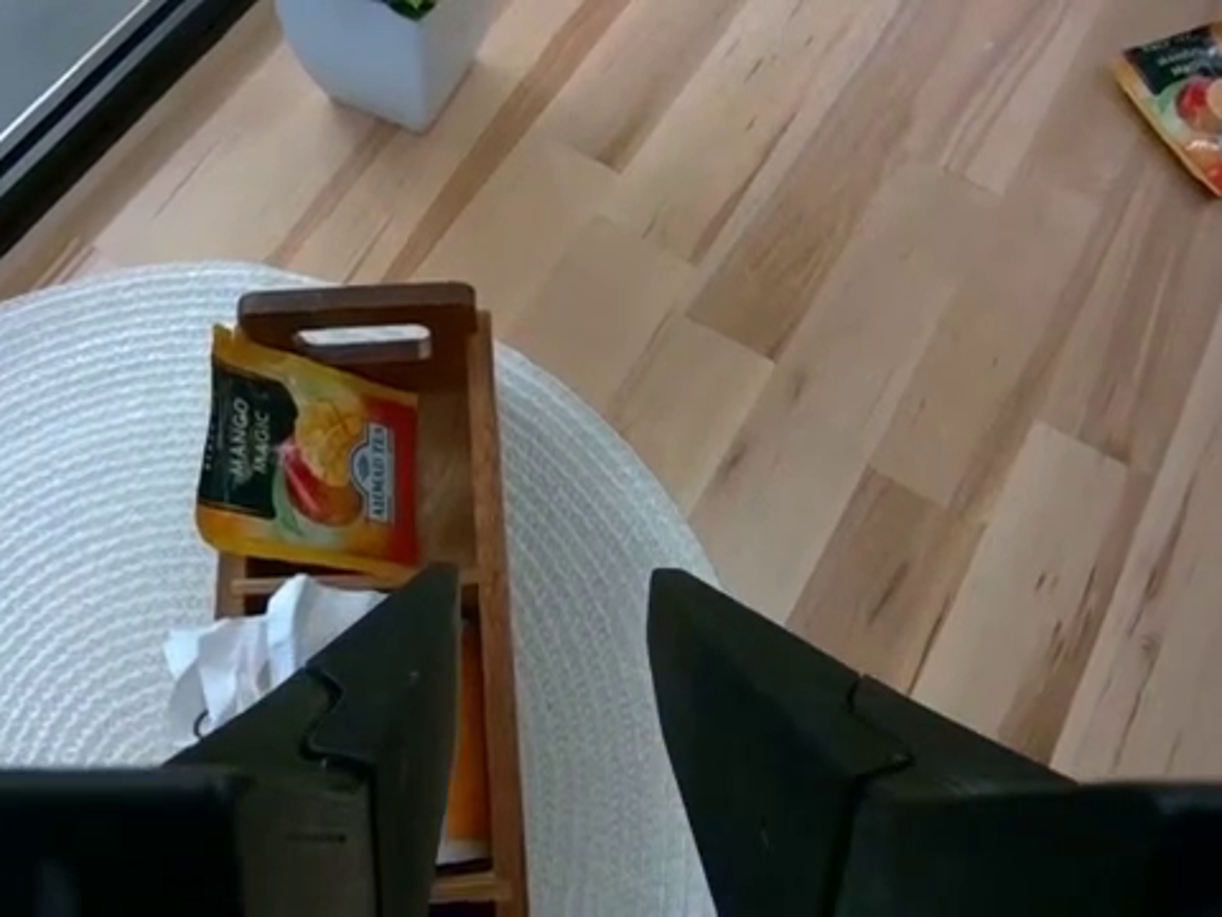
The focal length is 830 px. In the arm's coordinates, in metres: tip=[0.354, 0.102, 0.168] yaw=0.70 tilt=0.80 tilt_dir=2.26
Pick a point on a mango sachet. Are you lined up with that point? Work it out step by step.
Mango sachet: pixel (311, 472)
Spot straight below the gripper: (526, 757)
Gap right in the picture ≈ -0.064 m
Gap up in the picture ≈ 0.076 m
Picture right, in the arm's axes = (cos(yaw), sin(yaw)) = (cos(0.70), sin(0.70)) = (0.765, 0.644)
Picture up, in the arm's axes = (-sin(yaw), cos(yaw)) = (-0.644, 0.765)
Move = gap right × picture right + gap up × picture up = -0.064 × (0.765, 0.644) + 0.076 × (-0.644, 0.765) = (-0.098, 0.017) m
Goal = tip + move = (0.354, 0.102) + (-0.098, 0.017) = (0.256, 0.119) m
Length of the move = √((-0.098)² + 0.017²) = 0.099 m
Lined up (within 0.02 m)? 0.099 ≥ 0.02, so no
